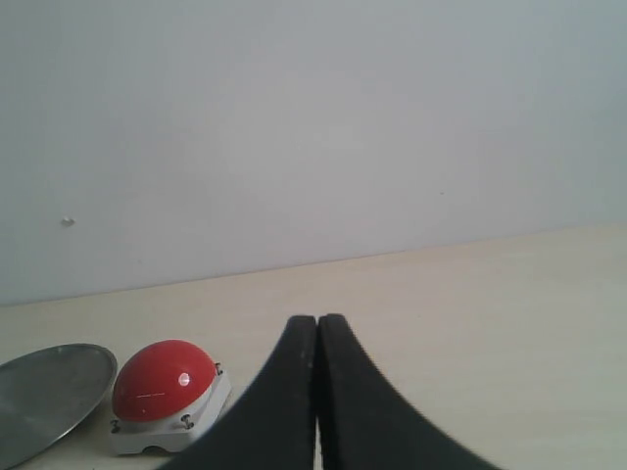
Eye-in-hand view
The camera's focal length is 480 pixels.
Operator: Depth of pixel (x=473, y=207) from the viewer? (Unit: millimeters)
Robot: 652 mm or so.
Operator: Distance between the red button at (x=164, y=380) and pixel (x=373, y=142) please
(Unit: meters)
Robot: Around 0.380 m, point to point.
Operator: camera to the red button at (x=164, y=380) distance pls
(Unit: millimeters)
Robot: 407 mm, roughly.
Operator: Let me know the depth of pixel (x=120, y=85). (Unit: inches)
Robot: Pixel (x=120, y=85) sits about 24.5 in away.
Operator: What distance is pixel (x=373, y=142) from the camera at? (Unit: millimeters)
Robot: Looks like 626 mm.
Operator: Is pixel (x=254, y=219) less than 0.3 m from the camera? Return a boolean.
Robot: false
